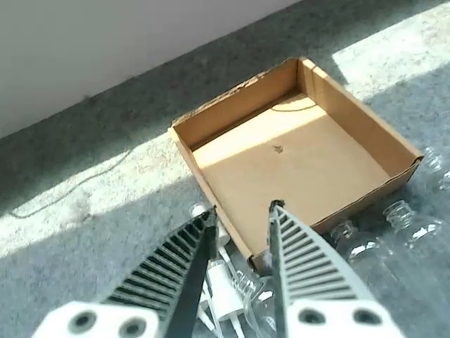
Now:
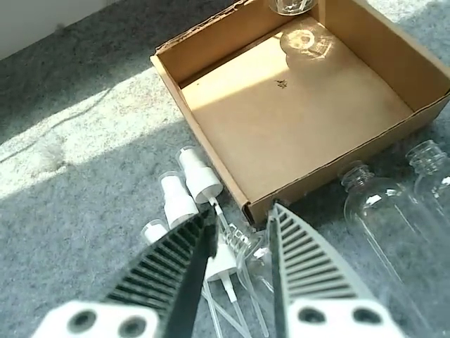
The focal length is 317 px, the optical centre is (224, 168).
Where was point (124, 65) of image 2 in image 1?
[142, 131]
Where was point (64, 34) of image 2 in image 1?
[89, 104]
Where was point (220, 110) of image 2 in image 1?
[226, 170]
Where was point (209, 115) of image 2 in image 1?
[215, 174]
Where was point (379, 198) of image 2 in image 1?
[363, 249]
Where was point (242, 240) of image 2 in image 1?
[248, 285]
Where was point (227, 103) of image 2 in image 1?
[232, 165]
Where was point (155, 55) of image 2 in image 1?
[172, 127]
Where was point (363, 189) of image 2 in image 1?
[348, 241]
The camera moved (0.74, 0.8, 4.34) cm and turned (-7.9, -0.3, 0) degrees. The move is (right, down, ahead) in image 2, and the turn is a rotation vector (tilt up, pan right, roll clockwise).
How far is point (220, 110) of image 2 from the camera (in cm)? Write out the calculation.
In image 1: (226, 170)
Lens distortion: small
With the camera's turn undone = (226, 170) rotated by (7.9, 0.3, 0) degrees = (228, 126)
Shift in y = 126 - 110 = 16 px
Pixels from centre = 126 - 168 = -42 px
Depth = (focal length × move down - pixels from centre × move ahead) / shift = (317 × 0.8 - (-42) × 4.34) / 16 = (253.6 - (-182.28)) / 16 = 435.88 / 16 = 27.2 cm
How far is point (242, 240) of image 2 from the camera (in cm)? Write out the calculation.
In image 1: (248, 285)
Lens distortion: small
With the camera's turn undone = (248, 285) rotated by (7.9, 0.3, 0) degrees = (249, 237)
Shift in x = 249 - 242 = 7 px, too small to triangulate
Depth by eye ≈ 21.2 cm
